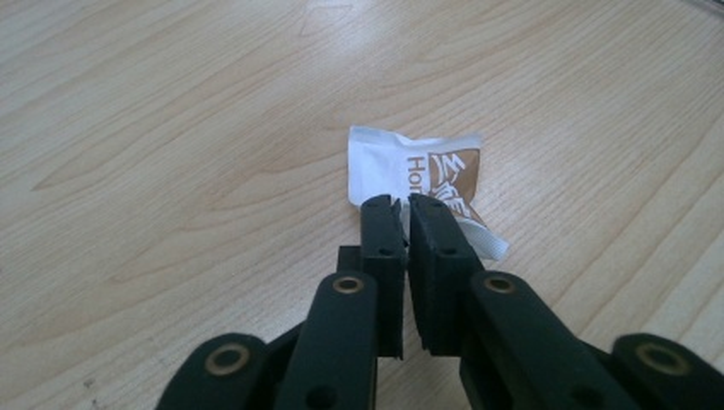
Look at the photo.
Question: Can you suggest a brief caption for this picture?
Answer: Gripper reaching toward a small packet

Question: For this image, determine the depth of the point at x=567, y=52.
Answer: 16.0 cm

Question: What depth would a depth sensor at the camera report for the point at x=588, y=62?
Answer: 15.7 cm

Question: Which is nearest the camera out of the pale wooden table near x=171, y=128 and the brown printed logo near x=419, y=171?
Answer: the brown printed logo

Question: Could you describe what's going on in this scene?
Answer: A black gripper with brass-coloured rings at its joints reaches in from the bottom of the view, its two fingers close together. Just beyond the fingertips, a small white and brown printed packet lies on a light wood-grain surface. The rest of the surface is mostly bare.

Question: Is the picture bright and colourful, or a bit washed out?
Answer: It looks a bit washed out and slightly hazy, with soft, muted colours.

